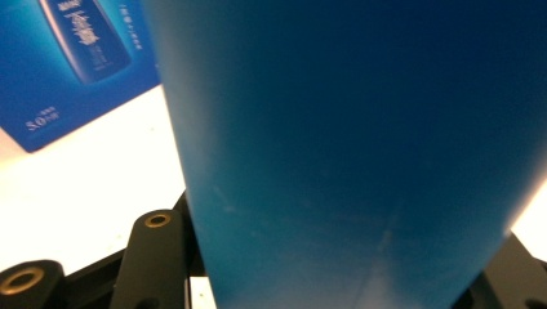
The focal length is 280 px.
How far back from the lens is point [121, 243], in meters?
0.249
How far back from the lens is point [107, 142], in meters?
0.340
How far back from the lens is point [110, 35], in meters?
0.332
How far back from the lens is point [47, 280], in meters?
0.065
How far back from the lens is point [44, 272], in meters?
0.067
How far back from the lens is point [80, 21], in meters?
0.305
